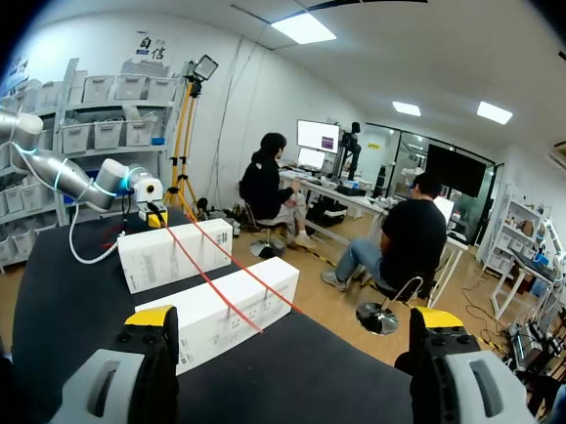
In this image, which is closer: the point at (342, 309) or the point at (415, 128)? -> The point at (342, 309).
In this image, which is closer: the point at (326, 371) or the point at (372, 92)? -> The point at (326, 371).
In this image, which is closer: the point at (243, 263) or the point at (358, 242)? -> The point at (358, 242).
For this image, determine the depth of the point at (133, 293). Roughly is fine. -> 0.3 m.
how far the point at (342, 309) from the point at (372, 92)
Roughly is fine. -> 4.0 m.
